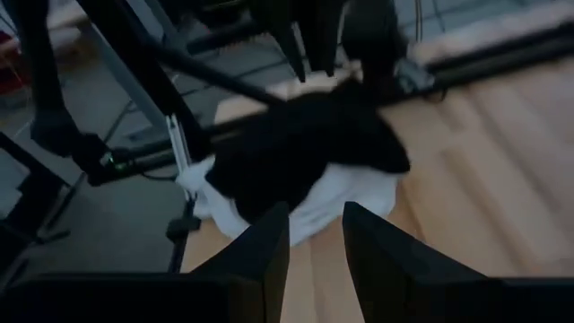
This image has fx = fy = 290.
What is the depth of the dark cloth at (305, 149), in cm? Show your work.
Real span ≈ 23.8 cm
Edges: (209, 182), (385, 123)
Span in pixels = √((385 - 209)² + (182 - 123)²) = 186 px
Depth = focal length · real span / span in pixels = 290 · 23.8 / 186 = 37.1 cm
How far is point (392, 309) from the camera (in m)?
0.066
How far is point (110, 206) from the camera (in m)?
2.107
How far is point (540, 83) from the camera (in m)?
0.443
